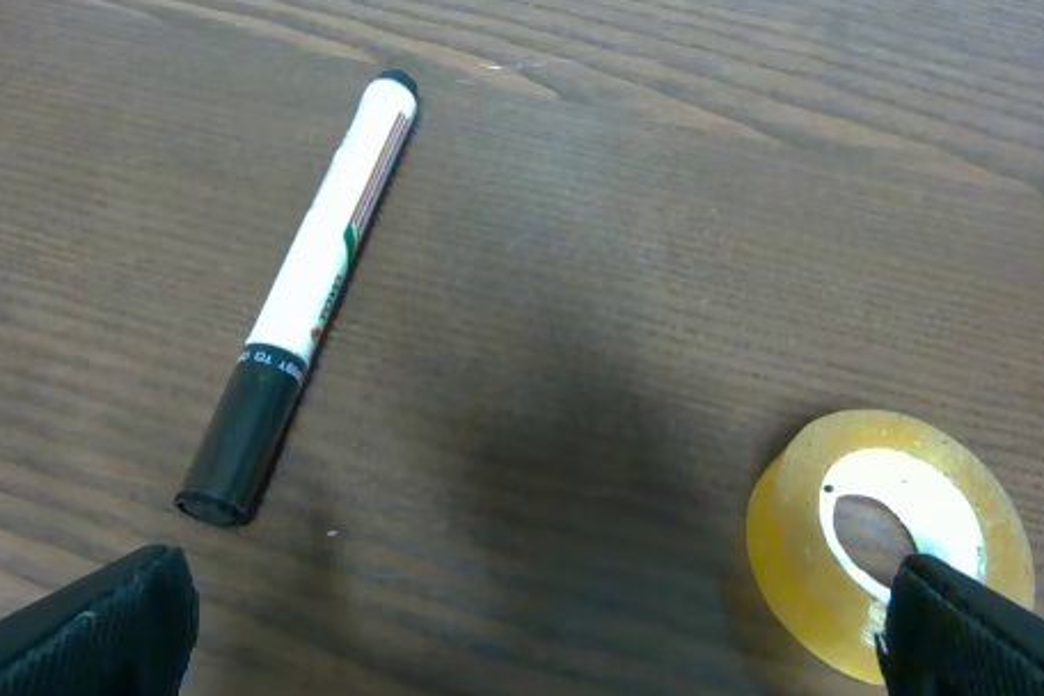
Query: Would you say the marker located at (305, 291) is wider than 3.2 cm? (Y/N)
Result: N
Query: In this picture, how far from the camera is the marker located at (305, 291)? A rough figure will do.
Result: About 18 cm
